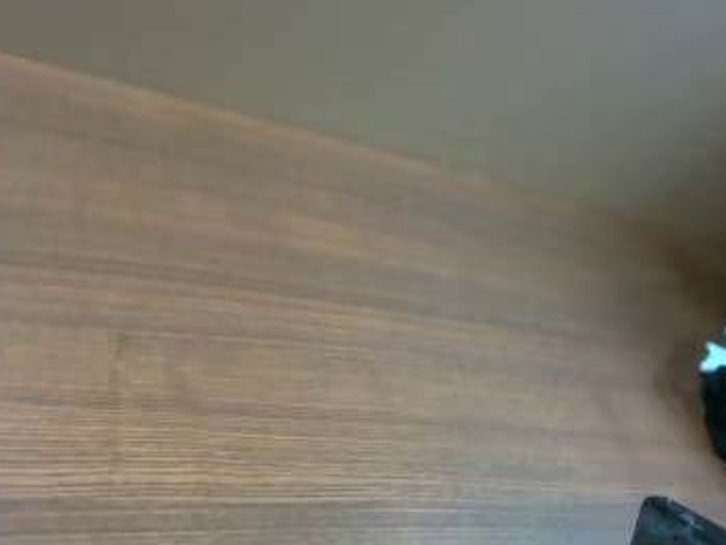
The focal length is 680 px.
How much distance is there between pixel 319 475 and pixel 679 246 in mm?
662

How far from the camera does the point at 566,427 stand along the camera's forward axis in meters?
0.495

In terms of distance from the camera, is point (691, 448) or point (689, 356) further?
point (689, 356)

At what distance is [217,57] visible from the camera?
0.567 metres

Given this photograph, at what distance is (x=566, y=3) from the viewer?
0.621m

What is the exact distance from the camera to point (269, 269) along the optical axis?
468 mm

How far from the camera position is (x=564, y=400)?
51.7 centimetres

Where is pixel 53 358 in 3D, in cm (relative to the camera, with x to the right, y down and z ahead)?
(-16.1, 4.5, 33.6)

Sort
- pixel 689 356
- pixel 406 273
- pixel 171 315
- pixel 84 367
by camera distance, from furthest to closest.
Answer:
pixel 689 356 > pixel 406 273 > pixel 171 315 > pixel 84 367

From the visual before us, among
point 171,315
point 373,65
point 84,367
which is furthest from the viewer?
point 373,65

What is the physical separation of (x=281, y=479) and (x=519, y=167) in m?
0.507

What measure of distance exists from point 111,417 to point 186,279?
4.67 inches

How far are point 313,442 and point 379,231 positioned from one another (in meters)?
0.237

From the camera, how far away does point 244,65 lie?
0.580m

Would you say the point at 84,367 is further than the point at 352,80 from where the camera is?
No

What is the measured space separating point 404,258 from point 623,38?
1.044ft

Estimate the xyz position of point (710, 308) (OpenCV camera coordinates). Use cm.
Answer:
(37.7, 4.0, 76.5)

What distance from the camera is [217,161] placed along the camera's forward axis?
0.537 m

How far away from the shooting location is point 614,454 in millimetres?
496

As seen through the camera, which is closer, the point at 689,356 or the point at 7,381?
the point at 7,381

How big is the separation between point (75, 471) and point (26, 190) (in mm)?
203

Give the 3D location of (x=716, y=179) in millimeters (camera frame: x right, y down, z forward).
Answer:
(426, -111, 854)

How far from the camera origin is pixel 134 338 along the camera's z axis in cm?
37.1
